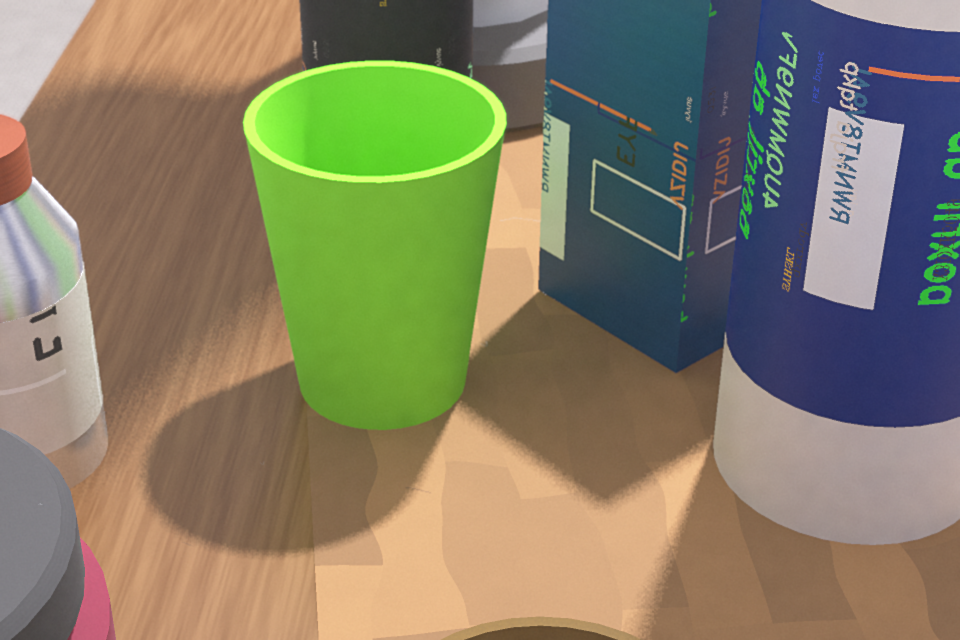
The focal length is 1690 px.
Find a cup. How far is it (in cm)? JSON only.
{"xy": [378, 238], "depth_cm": 45.0}
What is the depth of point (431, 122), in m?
0.499
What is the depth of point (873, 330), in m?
0.419
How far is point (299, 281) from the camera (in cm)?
47.0
